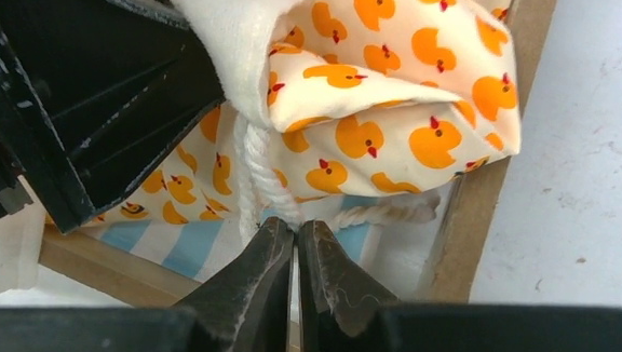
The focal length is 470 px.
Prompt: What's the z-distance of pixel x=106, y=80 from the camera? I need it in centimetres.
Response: 12 centimetres

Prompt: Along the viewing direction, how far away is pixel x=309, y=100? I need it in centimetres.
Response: 14 centimetres

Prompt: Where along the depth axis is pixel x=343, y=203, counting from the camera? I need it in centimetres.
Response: 20 centimetres

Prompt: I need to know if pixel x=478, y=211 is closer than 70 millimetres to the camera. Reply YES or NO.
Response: NO

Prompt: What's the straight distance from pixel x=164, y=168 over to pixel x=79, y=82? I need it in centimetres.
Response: 10 centimetres

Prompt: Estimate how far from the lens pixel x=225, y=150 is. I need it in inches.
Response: 8 inches

